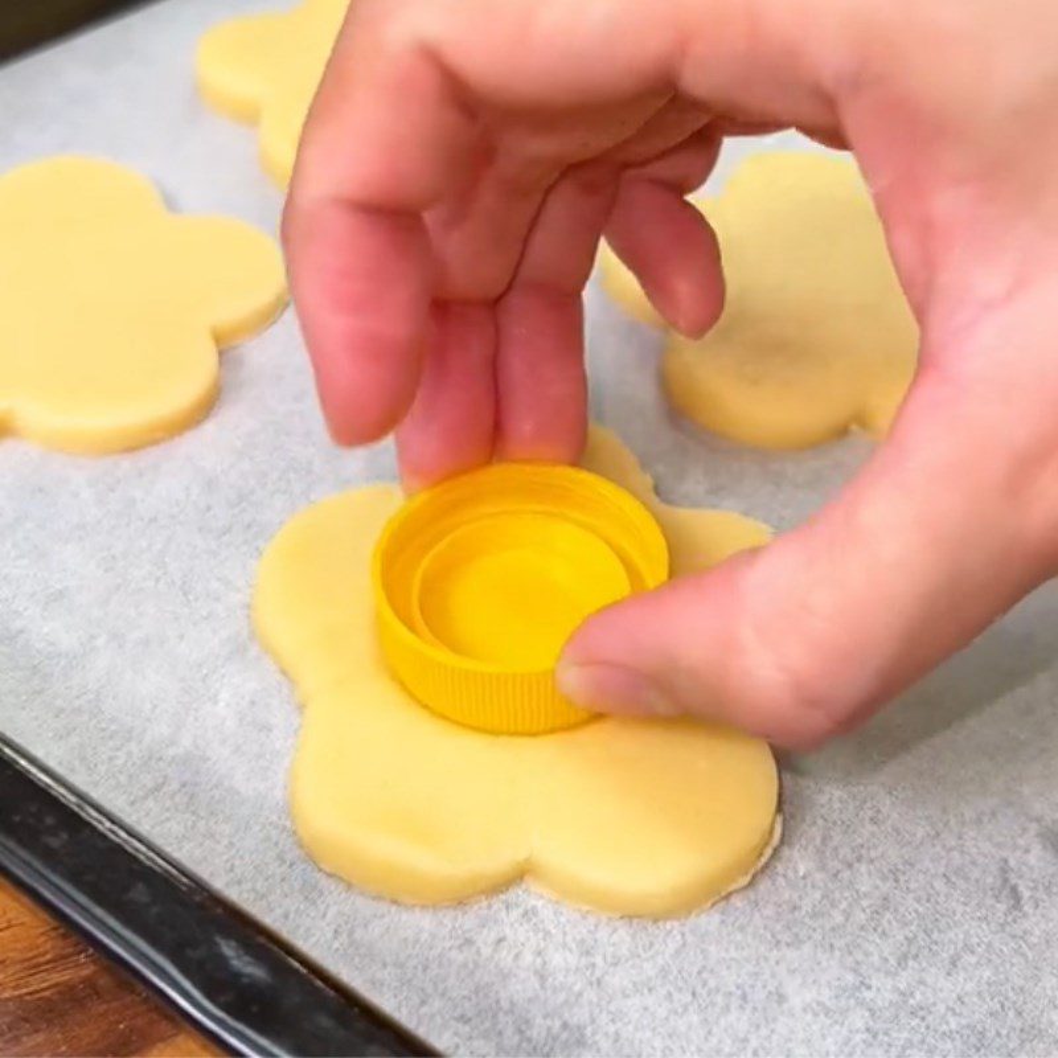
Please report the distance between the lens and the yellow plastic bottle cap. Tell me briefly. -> About 0.289 meters.
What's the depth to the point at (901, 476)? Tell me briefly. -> About 0.227 meters.
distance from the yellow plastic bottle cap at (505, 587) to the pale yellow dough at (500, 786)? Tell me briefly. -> Roughly 0.029 meters.
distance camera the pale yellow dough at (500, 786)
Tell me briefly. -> Roughly 0.269 meters from the viewpoint.
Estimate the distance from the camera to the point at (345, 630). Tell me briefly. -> Somewhere near 0.285 meters.
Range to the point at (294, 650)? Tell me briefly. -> I'd say 0.283 meters.
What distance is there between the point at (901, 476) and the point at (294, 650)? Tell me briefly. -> The distance is about 0.085 meters.
